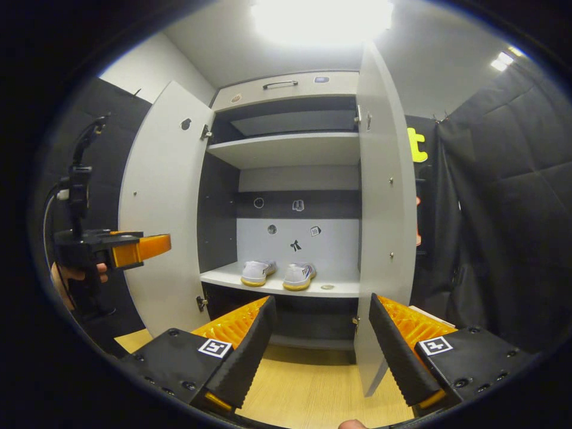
camera-to-point [205, 211] distance	58 centimeters
shallower of point [414, 300] and point [472, 275]	Point [472, 275]
point [405, 218] camera range	16 centimeters
est. distance point [405, 218] to point [373, 143]	20 centimeters
more distant: point [212, 201] or point [373, 143]	Point [212, 201]
viewer distance to point [289, 326]	54 centimeters
spatial distance point [212, 201] to point [414, 300]	115 centimeters
Euclidean distance point [205, 211] to point [289, 326]	51 centimeters
